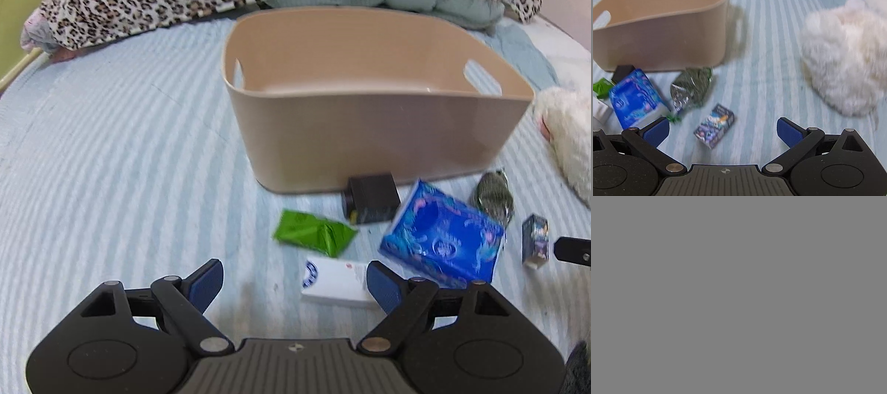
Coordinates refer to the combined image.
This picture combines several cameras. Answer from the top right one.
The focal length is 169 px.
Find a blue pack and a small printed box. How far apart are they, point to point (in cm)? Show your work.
Blue pack: pixel (635, 99), depth ≈ 20.3 cm
Small printed box: pixel (715, 130), depth ≈ 18.8 cm
Gap across the image ≈ 11.3 cm
Depth gap = 20.3 - 18.8 = 1.5 cm
Distance = √(gap across the image² + depth gap²) = √(11.3² + 1.5²) = 11.4 cm
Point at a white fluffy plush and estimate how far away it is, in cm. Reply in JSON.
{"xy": [852, 61], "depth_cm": 16.1}
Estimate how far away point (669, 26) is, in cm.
19.3
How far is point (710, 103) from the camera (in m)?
0.234
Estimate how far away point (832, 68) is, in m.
0.173
